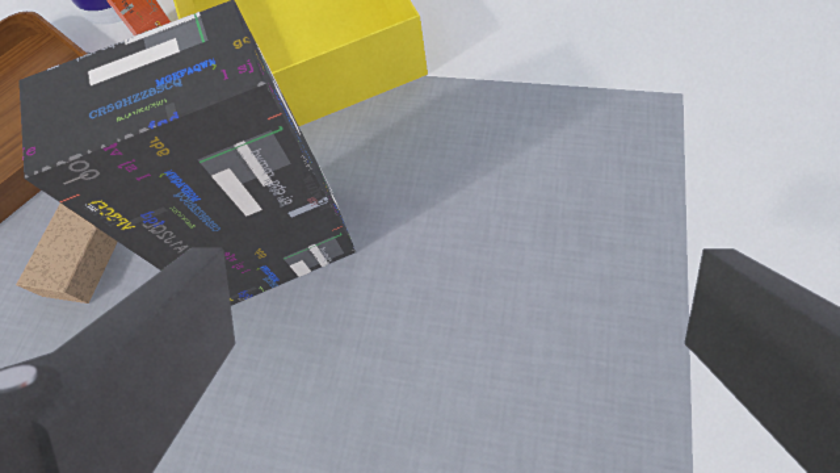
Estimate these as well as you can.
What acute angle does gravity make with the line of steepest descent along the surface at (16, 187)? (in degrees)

0°

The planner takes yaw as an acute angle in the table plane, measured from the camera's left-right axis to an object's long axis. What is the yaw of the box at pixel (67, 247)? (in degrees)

80°

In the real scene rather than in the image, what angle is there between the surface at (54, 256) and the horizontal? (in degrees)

0°

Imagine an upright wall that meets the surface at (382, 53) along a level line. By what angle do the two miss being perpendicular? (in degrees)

90°

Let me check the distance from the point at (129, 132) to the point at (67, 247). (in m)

0.198 meters

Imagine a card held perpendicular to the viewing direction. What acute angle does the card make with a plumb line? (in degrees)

63°

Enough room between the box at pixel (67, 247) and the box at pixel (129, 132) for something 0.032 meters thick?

yes

